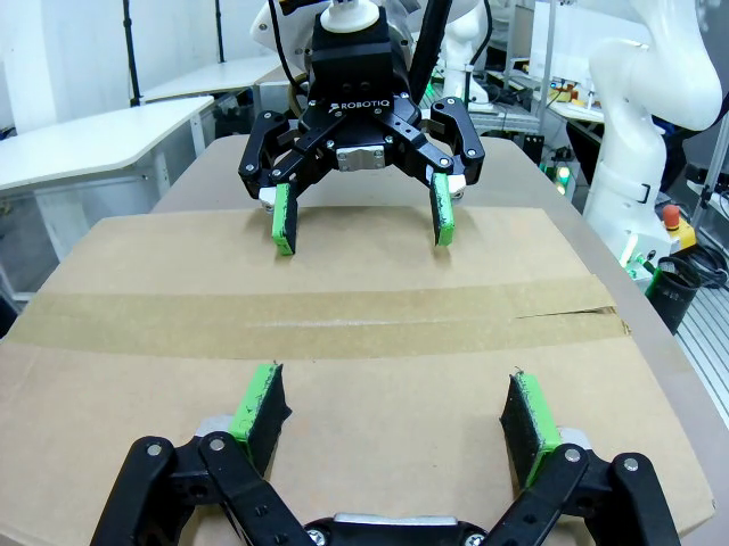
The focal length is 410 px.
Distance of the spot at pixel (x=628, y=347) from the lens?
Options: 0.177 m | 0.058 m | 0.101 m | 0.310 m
0.177 m
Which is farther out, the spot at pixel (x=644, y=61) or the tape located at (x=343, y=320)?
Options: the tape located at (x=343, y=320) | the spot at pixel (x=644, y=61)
the spot at pixel (x=644, y=61)
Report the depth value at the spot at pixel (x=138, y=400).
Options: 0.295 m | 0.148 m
0.148 m
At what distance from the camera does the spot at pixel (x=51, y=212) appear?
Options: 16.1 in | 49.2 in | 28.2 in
49.2 in
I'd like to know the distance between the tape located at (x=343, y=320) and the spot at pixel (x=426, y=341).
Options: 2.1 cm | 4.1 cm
4.1 cm
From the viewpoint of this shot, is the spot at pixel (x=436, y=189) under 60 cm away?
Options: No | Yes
Yes
